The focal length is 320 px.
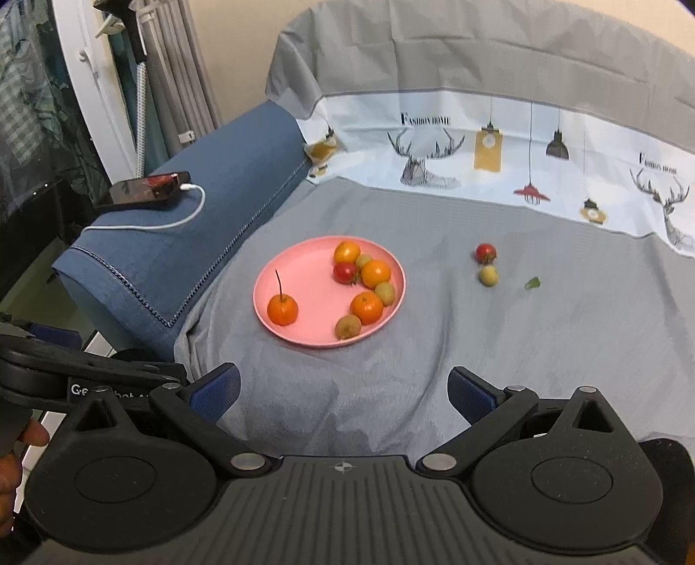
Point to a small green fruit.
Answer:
(488, 275)

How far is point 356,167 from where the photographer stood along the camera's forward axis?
68.6cm

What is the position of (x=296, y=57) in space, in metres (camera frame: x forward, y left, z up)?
(0.613, 0.113, 0.551)

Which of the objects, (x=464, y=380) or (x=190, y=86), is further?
(x=190, y=86)

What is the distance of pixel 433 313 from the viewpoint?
395 millimetres

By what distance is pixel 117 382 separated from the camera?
105 mm

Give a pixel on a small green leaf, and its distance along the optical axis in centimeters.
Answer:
(532,283), 40.6 centimeters

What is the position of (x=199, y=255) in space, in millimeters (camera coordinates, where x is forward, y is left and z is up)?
(424, 205, 51)

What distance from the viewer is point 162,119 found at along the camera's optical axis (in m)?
0.752

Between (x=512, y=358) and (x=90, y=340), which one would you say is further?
(x=90, y=340)

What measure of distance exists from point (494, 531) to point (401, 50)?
0.783 m

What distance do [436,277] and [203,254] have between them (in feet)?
1.086

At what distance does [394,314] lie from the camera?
0.372 meters

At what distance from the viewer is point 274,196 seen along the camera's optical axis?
0.595 meters

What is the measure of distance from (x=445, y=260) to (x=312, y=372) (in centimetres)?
25.5

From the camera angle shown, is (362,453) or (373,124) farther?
(373,124)

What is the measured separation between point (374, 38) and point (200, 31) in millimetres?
693

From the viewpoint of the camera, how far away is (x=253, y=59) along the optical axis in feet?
2.730

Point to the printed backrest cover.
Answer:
(478, 143)

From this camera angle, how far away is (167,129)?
776mm

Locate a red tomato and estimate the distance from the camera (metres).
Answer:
(485, 252), 0.436 metres

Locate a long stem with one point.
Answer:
(280, 287)

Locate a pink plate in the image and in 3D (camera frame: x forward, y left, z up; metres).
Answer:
(304, 277), at (0.459, 0.057, 0.020)
